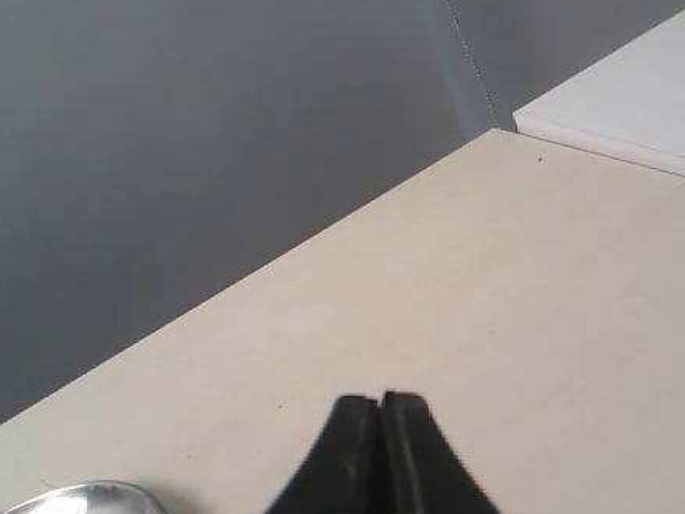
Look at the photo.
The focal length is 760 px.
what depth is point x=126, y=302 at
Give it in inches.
37.8 inches

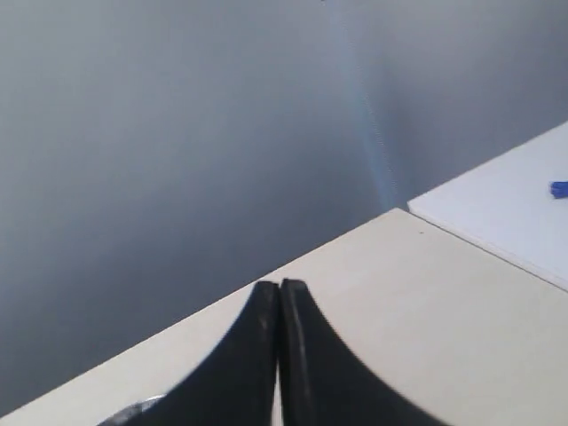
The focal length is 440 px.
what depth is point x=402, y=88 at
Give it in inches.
40.3 inches

